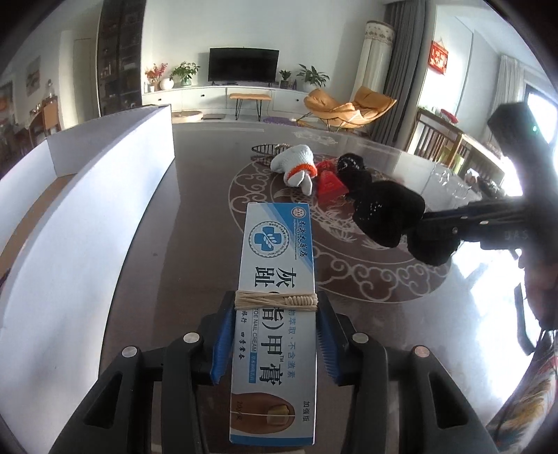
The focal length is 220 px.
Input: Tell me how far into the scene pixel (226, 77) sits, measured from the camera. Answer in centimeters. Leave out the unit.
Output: 212.7
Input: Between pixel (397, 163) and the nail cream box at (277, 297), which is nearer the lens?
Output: nail cream box at (277, 297)
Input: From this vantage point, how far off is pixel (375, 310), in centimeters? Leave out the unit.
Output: 17.4
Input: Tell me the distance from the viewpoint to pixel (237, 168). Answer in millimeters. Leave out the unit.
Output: 319
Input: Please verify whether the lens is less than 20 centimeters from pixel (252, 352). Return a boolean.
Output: true
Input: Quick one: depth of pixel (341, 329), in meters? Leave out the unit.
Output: 0.081
